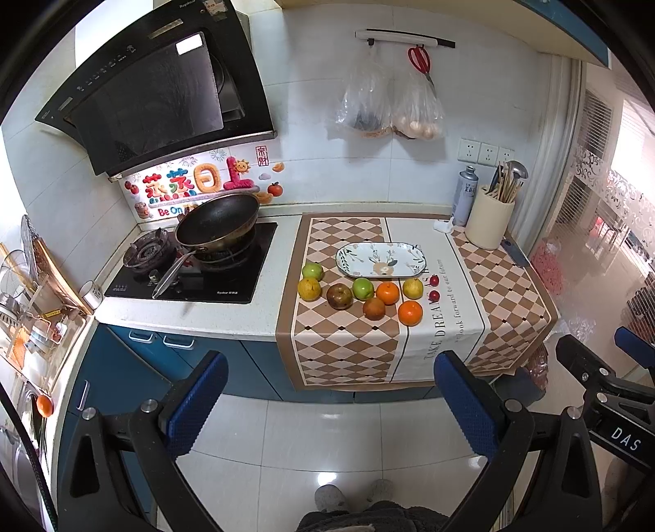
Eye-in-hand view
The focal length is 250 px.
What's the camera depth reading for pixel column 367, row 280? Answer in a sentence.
Measured from the camera, pixel column 367, row 280 is 66.7 centimeters away.
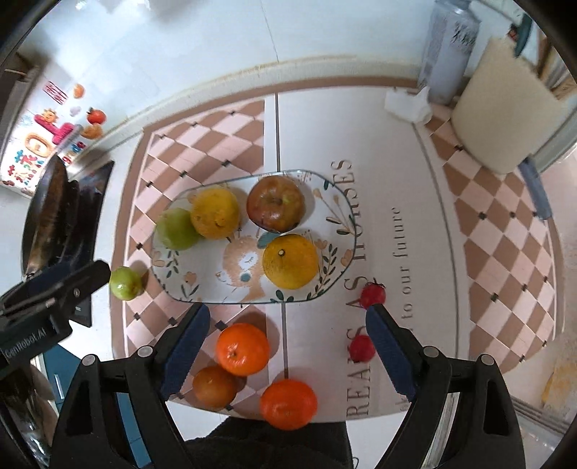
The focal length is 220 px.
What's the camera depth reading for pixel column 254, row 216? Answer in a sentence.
Measured from the camera, pixel column 254, row 216 is 23.2 centimeters away.
